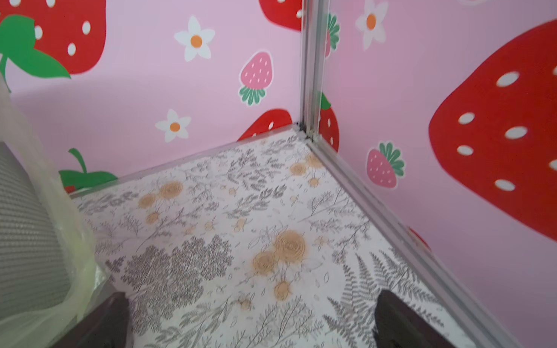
depth of the point at (33,112): 34.4cm
camera proximity the point at (553,274) vs the point at (383,232): the point at (553,274)
camera-to-point at (177,242) distance: 35.1cm
lens-to-point at (405,316) distance: 8.5cm
